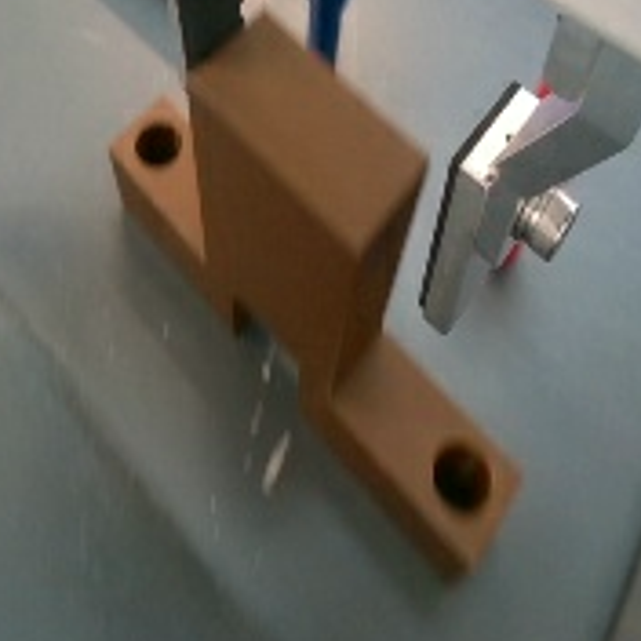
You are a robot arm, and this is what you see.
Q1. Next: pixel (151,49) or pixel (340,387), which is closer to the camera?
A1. pixel (340,387)

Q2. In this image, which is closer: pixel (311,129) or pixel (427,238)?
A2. pixel (311,129)

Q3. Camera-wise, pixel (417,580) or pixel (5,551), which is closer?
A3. pixel (5,551)

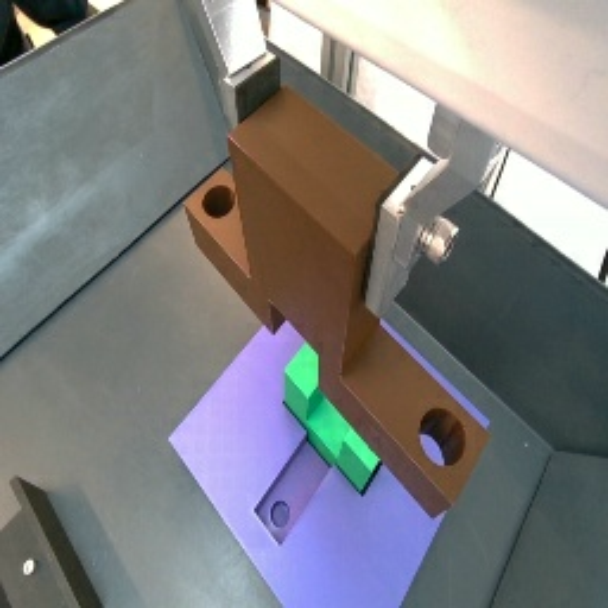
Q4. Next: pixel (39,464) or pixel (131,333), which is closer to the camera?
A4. pixel (39,464)

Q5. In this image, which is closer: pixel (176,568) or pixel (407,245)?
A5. pixel (407,245)

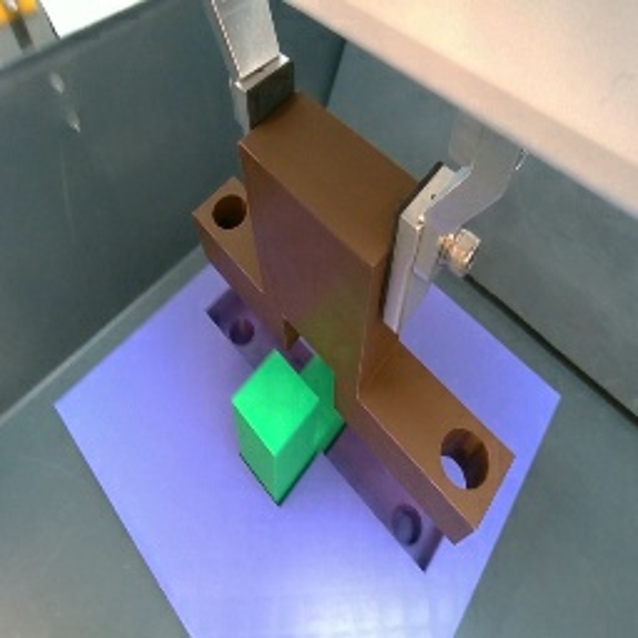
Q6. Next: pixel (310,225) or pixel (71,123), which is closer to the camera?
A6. pixel (310,225)

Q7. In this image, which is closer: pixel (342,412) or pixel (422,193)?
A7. pixel (422,193)

